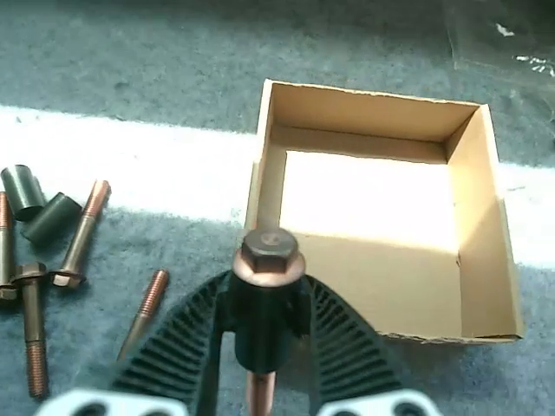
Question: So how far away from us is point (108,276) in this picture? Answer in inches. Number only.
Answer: 9.7

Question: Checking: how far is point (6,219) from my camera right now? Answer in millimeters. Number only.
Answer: 246

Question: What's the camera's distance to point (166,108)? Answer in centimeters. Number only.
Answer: 29.7

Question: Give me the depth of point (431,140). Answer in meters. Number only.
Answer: 0.298

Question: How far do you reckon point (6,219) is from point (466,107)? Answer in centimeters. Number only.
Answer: 30.5

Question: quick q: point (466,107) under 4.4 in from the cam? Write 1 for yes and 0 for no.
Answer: 0

